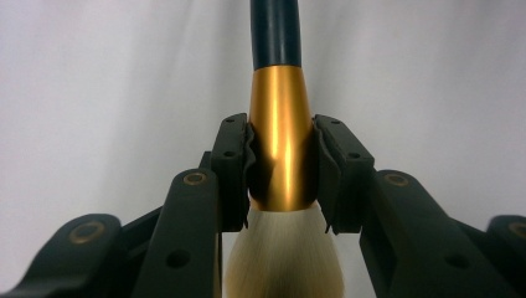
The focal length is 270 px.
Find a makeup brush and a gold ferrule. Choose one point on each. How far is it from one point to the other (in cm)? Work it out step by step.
Makeup brush: at (283, 265), depth ≈ 7.8 cm
Gold ferrule: at (283, 176), depth ≈ 8.2 cm
Offset in the image plane ≈ 2.5 cm
Depth offset = 8.2 − 7.8 = 0.4 cm
Straight-line distance = √(offset in the image plane² + depth offset²) = √(2.5² + 0.4²) = 2.5 cm
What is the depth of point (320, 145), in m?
0.084
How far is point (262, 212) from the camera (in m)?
0.084
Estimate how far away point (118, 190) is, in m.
0.166
